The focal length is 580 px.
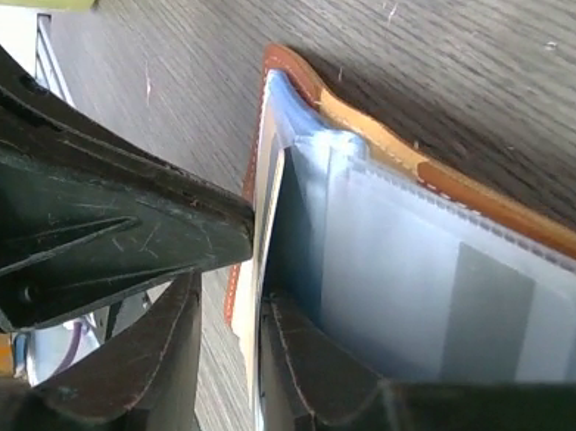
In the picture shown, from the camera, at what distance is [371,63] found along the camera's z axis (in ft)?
0.468

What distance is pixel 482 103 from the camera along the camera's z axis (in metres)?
0.115

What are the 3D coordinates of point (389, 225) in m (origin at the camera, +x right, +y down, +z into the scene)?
(0.020, 0.002, 0.115)

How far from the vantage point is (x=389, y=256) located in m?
0.116

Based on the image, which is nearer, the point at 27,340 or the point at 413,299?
the point at 413,299

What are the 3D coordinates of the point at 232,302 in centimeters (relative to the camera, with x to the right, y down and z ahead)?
(-2.1, 3.3, 21.5)

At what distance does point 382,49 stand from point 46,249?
0.107m

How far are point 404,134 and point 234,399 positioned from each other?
0.133 metres

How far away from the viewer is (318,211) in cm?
13.2

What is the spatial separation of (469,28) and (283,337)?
7.0cm

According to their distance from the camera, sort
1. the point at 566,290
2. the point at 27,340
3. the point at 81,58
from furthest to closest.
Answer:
the point at 27,340, the point at 81,58, the point at 566,290

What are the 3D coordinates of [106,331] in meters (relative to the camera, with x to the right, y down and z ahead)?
(-0.118, 0.076, 0.365)

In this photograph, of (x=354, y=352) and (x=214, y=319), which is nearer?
(x=354, y=352)

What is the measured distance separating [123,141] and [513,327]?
0.121 m

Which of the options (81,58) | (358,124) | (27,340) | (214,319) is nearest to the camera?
(358,124)

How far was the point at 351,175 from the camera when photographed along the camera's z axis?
0.124 meters

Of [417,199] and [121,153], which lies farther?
[121,153]

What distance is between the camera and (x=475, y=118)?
0.117 m

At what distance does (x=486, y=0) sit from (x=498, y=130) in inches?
0.98

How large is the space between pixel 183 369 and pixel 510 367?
0.056 meters

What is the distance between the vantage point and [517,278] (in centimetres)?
9.5

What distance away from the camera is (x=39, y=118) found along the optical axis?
0.158 m

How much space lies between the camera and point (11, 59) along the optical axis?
16.6 cm
